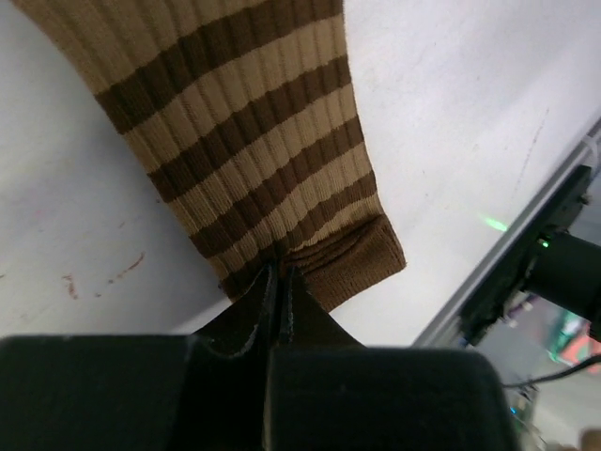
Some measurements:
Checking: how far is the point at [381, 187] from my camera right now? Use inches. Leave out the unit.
7.0
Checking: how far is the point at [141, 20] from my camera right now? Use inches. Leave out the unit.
3.5
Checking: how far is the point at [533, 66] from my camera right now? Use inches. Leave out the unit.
8.8
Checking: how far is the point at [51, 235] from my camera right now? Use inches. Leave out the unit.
3.9
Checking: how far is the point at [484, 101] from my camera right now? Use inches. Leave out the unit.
8.1
